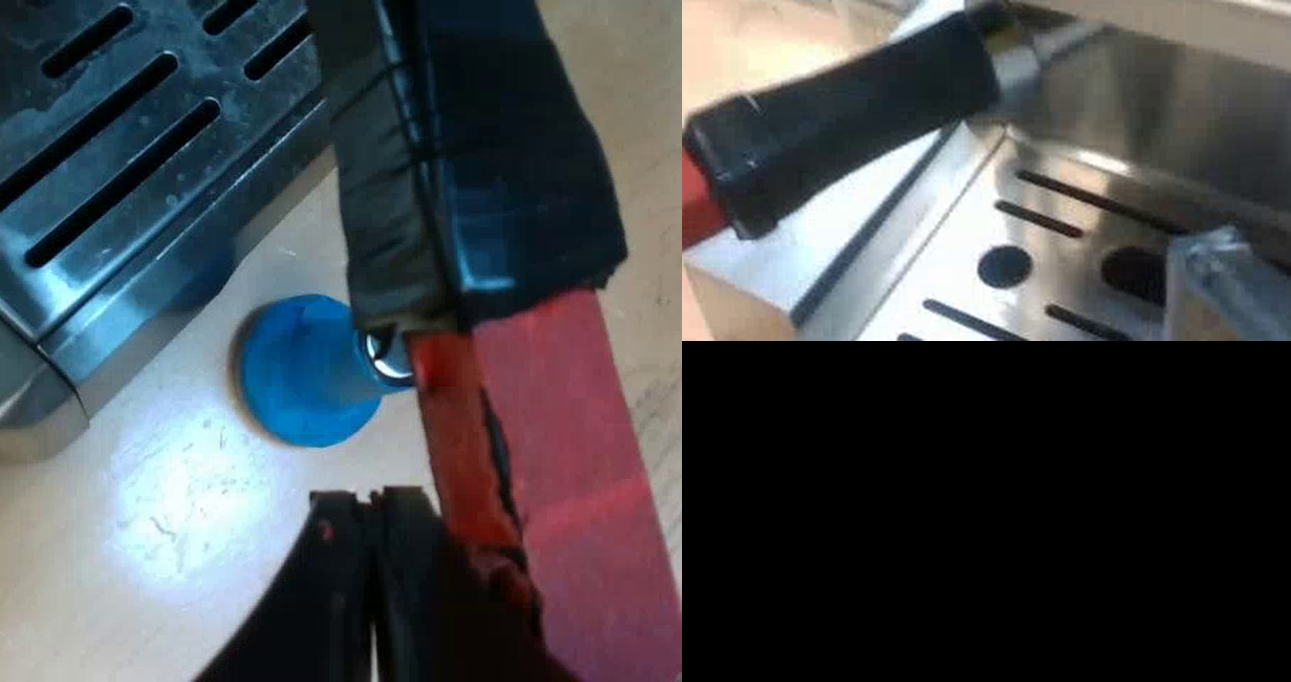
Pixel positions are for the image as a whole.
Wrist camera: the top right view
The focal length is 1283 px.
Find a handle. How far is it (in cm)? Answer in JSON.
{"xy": [849, 97], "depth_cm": 36.1}
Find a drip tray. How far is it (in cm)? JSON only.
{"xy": [1060, 266], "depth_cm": 42.5}
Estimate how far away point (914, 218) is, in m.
0.457
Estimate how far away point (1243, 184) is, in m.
0.425
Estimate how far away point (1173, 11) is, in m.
0.240
